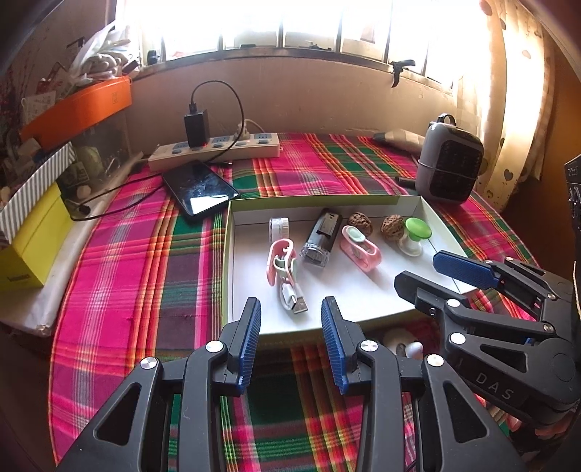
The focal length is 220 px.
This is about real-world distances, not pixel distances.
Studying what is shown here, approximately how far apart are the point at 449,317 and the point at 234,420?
15.0 cm

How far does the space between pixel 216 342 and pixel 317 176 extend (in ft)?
0.976

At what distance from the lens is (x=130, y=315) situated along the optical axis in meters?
0.164

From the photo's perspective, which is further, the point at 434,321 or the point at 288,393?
the point at 434,321

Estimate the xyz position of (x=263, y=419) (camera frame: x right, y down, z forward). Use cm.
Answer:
(-1.9, 12.0, 12.0)

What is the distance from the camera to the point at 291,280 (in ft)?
0.580

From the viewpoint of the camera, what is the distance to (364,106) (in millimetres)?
487

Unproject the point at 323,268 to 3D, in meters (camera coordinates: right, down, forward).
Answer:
(0.032, 0.021, 0.213)

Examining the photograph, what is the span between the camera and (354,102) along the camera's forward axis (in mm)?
476

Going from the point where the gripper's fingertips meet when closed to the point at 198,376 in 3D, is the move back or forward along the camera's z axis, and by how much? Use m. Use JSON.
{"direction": "back", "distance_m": 0.070}

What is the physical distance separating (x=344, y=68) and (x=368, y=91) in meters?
0.091

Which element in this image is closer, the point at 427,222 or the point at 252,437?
the point at 252,437

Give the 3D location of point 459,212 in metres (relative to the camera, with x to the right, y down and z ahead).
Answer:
(0.294, -0.060, 0.306)

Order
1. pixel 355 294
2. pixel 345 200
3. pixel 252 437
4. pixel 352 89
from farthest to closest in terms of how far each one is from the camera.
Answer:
1. pixel 352 89
2. pixel 345 200
3. pixel 355 294
4. pixel 252 437

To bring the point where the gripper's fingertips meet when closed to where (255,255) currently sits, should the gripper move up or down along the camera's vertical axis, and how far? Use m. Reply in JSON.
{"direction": "up", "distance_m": 0.026}

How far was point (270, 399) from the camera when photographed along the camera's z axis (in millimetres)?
132

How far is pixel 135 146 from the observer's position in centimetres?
42.2

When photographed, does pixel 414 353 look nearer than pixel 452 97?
Yes

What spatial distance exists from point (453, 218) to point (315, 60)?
45.3 cm

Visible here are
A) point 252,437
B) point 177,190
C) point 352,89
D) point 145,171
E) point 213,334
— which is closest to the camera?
point 252,437

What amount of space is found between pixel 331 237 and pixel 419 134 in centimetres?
60.4

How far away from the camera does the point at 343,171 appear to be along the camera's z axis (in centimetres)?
36.2

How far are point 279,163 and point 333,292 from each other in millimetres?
256

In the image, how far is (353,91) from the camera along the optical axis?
17.82 inches

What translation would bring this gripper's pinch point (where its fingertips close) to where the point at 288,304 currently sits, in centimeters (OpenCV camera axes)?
(-0.1, 1.0, 4.1)

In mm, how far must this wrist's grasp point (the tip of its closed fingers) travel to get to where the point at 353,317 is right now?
76

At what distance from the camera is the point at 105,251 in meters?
0.213
